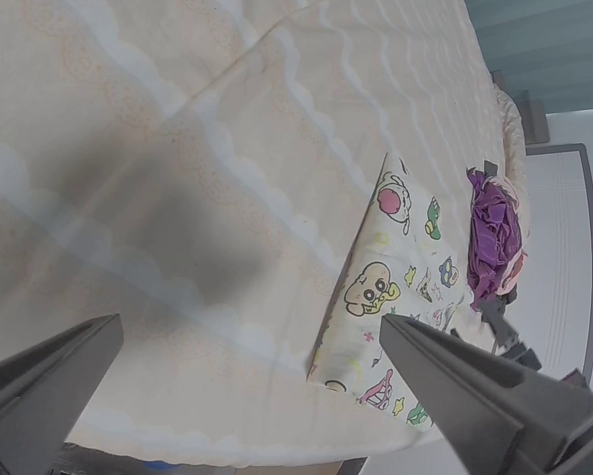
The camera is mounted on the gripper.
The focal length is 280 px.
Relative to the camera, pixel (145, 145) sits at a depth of 4.4 inches.
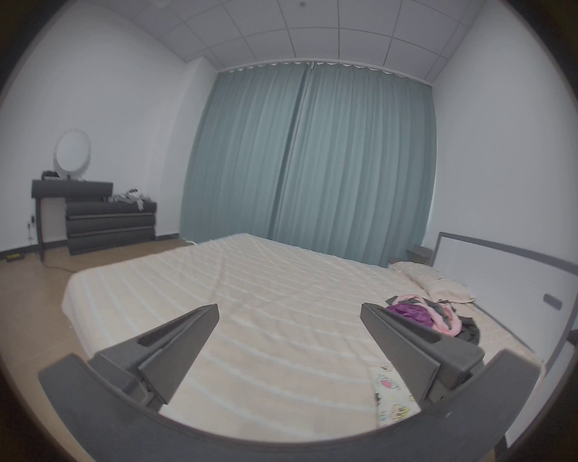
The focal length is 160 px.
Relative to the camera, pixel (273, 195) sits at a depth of 68.9 inches.
